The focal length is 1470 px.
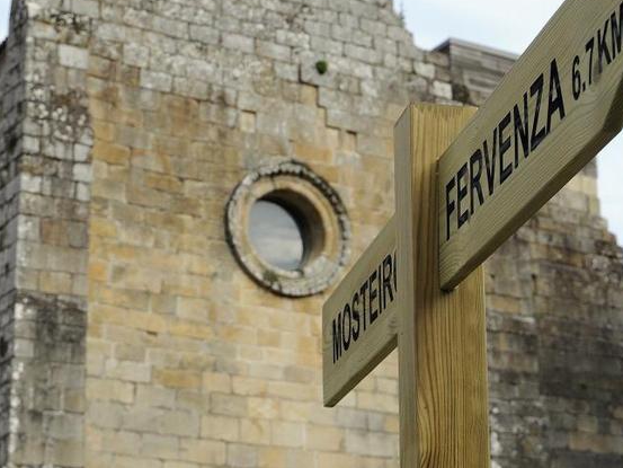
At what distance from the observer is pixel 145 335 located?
1362cm

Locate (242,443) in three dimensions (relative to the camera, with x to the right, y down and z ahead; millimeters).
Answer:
(-644, 1963, 13793)

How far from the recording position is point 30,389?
42.4ft

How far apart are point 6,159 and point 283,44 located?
324 centimetres

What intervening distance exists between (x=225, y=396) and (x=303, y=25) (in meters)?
4.14

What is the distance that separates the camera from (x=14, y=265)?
13231mm

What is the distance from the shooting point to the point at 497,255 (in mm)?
15980

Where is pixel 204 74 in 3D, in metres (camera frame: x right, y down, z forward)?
(-1.07, -1.60, 14.76)

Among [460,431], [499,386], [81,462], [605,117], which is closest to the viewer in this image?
[605,117]

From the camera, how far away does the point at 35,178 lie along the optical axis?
532 inches

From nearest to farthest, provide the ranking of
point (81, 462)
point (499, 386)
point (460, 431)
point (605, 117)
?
point (605, 117) < point (460, 431) < point (81, 462) < point (499, 386)

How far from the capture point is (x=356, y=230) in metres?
15.1

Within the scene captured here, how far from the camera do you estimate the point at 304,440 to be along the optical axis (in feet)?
46.4

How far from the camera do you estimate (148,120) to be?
14285 millimetres

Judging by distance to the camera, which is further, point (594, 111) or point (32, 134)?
point (32, 134)

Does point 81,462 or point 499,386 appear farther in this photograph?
point 499,386

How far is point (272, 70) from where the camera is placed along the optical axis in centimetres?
1515

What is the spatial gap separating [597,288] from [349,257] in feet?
12.7

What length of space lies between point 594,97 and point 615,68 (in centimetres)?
10

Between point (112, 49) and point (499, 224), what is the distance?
454 inches

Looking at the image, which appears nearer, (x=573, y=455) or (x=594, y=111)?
(x=594, y=111)

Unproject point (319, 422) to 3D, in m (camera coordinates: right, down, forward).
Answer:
(0.08, 1.82, 14.28)

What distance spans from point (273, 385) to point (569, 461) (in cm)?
409
